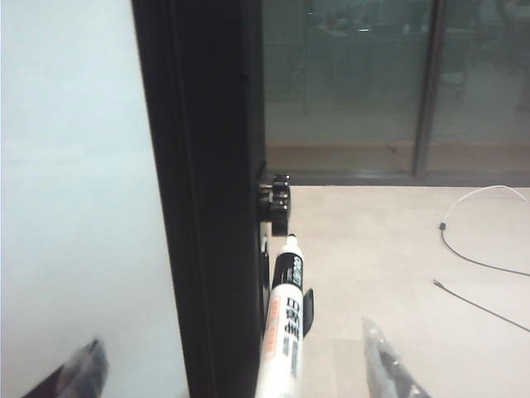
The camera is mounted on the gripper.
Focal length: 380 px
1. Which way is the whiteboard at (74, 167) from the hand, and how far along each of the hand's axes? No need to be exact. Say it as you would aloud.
Left: sixty-five millimetres / up: eighteen millimetres / forward: sixty-two millimetres
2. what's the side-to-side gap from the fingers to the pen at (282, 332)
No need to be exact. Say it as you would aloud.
Right: thirteen millimetres
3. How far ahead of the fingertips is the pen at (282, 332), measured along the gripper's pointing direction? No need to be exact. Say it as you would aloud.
Thirty-four millimetres
